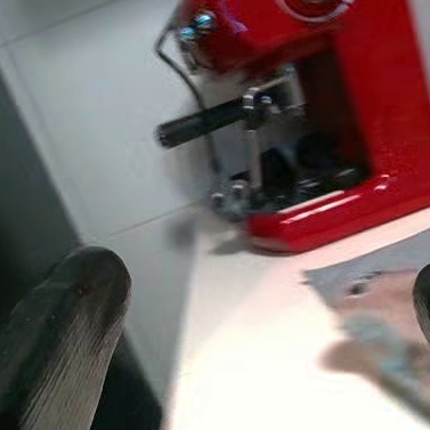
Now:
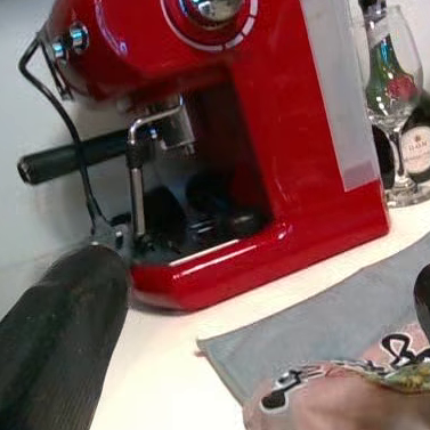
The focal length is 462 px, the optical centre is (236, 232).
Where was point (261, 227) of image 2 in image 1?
[363, 179]
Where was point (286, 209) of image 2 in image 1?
[386, 163]
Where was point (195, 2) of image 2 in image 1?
out of view
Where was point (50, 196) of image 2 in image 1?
[181, 158]
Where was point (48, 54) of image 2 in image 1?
[180, 36]
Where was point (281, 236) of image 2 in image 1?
[381, 187]
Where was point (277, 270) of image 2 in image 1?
[377, 218]
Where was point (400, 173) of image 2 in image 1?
out of view
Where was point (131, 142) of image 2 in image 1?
[249, 107]
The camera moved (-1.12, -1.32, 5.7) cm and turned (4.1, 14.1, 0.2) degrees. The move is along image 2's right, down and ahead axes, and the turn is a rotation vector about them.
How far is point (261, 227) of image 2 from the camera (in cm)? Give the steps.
Same point in image 1: (363, 179)
Lens distortion: small
Corrected for the turn = (363, 179) rotated by (-4.1, -14.1, -0.2) degrees = (246, 213)
Disparity in x = 246 - 261 = -15 px
Pixels from centre = 246 - 236 = 10 px
Depth = (focal length × move right - pixels from centre × move ahead) / disparity = (462 × (-1.12) - 10 × 5.7) / (-15) = (-517.44 - 57) / (-15) = -574.44 / (-15) = 38.3 cm
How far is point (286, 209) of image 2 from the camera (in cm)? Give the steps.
Same point in image 1: (386, 163)
Lens distortion: small
Corrected for the turn = (386, 163) rotated by (-4.1, -14.1, -0.2) degrees = (267, 199)
Disparity in x = 267 - 286 = -19 px
Pixels from centre = 267 - 236 = 31 px
Depth = (focal length × move right - pixels from centre × move ahead) / disparity = (462 × (-1.12) - 31 × 5.7) / (-19) = (-517.44 - 176.7) / (-19) = -694.14 / (-19) = 36.5 cm
